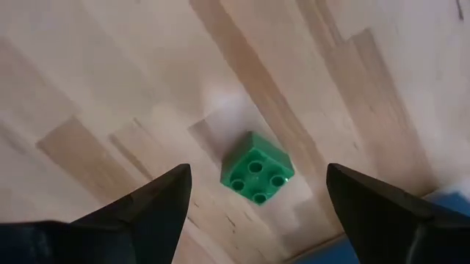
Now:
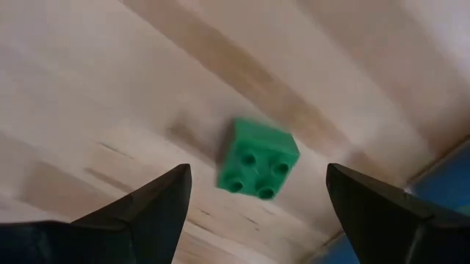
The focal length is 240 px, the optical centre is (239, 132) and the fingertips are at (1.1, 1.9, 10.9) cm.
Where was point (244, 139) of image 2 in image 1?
[256, 150]
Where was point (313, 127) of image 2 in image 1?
[307, 155]
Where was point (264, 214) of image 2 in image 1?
[243, 219]
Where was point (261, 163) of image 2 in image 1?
[262, 173]
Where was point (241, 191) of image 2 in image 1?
[240, 191]
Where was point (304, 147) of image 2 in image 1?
[295, 169]
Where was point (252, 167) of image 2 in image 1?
[255, 174]
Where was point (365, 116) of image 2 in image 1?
[347, 158]
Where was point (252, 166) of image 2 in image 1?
[255, 173]
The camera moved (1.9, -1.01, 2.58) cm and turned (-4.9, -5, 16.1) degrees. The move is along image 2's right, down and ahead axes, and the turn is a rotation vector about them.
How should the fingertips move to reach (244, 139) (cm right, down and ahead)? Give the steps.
Match in image 1: (256, 150)
Lens distortion: small
Without the rotation = (256, 150) rotated by (4.9, 5, -16.1) degrees = (278, 121)
Disparity in x = 278 - 244 = 34 px
Pixels from centre = 278 - 239 = 39 px
Depth = (focal length * move right - pixels from centre * move ahead) / disparity = (240 * 1.9 - 39 * 2.58) / 34 = (456 - 100.62) / 34 = 355.38 / 34 = 10.5 cm
Right of the camera = (x - centre x) * depth / focal length = (244 - 239) * 10.5 / 240 = 0.2 cm
Down from the camera = (y - centre y) * depth / focal length = (139 - 132) * 10.5 / 240 = 0.3 cm
Offset = (right, down, depth) - fingertips = (0.2, 0.3, 10.5) - (1.1, 1.9, 10.9) = (-0.9, -1.6, -0.4) cm
If I closed now, would that point be between the fingertips? maybe
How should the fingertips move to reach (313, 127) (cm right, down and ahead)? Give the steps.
Match in image 1: (307, 155)
Lens distortion: small
Without the rotation = (307, 155) rotated by (4.9, 5, -16.1) degrees = (331, 112)
Disparity in x = 331 - 313 = 18 px
Pixels from centre = 331 - 239 = 92 px
Depth = (focal length * move right - pixels from centre * move ahead) / disparity = (240 * 1.9 - 92 * 2.58) / 18 = (456 - 237.36) / 18 = 218.64 / 18 = 12.1 cm
Right of the camera = (x - centre x) * depth / focal length = (313 - 239) * 12.1 / 240 = 3.7 cm
Down from the camera = (y - centre y) * depth / focal length = (127 - 132) * 12.1 / 240 = -0.3 cm
Offset = (right, down, depth) - fingertips = (3.7, -0.3, 12.1) - (1.1, 1.9, 10.9) = (2.6, -2.2, 1.2) cm
If I closed now, would that point be between the fingertips? no
